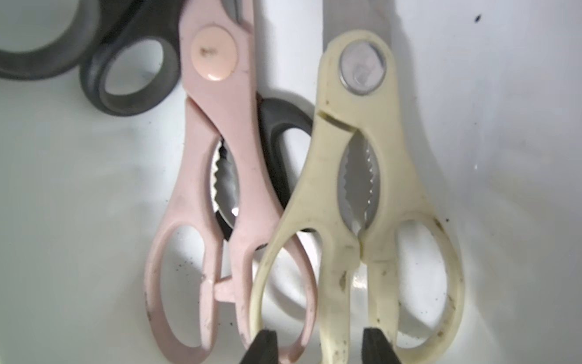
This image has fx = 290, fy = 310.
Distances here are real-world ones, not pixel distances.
**Question:** Distance between point (389, 352) and point (428, 29) please
**Answer:** 95 millimeters

**Question:** Range to point (54, 147)?
**Answer:** 98 millimeters

**Question:** Point (93, 158) — depth?
**Answer:** 110 millimeters

**Question:** Determine whether point (77, 23) or point (157, 167) is closer to the camera.
**Answer:** point (77, 23)

**Question:** What distance is point (389, 352) from the camera at?
**Answer:** 79 millimeters

